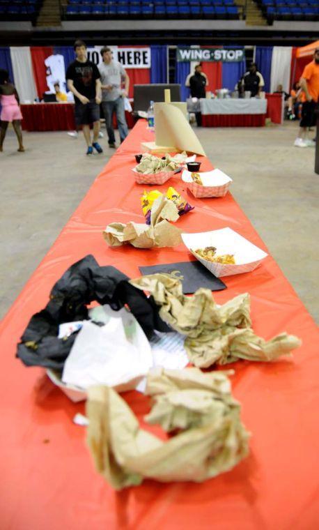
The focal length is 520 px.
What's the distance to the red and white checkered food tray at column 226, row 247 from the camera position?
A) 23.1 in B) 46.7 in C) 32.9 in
B)
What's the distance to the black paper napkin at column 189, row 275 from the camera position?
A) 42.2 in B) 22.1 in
A)
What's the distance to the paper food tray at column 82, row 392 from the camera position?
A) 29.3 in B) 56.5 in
A)
